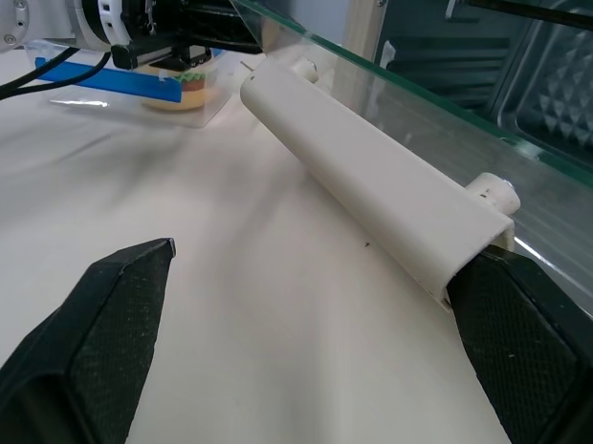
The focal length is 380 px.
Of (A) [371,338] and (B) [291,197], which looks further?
(B) [291,197]

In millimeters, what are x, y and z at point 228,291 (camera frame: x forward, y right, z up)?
(222, -40, -41)

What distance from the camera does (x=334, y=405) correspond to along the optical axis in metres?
0.171

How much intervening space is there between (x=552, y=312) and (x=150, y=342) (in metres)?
0.078

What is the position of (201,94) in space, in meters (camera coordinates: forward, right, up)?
(0.374, -0.095, 0.129)

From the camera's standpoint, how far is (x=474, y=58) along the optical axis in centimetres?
32.3

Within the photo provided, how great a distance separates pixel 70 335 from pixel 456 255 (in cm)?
7.6

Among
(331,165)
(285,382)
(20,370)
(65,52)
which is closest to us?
(20,370)

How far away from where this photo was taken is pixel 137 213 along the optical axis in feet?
0.894

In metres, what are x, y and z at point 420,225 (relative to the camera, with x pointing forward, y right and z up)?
(0.092, 0.030, -0.001)

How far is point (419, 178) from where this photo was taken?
100mm

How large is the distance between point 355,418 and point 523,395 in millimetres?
117

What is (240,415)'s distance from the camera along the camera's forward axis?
0.164m

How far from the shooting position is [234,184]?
0.312m

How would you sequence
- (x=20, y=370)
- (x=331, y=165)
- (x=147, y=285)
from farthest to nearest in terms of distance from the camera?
(x=331, y=165), (x=147, y=285), (x=20, y=370)

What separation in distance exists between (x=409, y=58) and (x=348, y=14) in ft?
0.201

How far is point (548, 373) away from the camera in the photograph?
0.061m

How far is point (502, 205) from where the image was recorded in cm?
10.6

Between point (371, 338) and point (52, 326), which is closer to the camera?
point (52, 326)

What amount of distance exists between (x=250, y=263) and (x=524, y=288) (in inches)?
7.46

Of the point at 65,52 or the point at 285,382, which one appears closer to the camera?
the point at 285,382

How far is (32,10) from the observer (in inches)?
8.66

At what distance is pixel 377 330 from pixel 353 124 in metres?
0.127
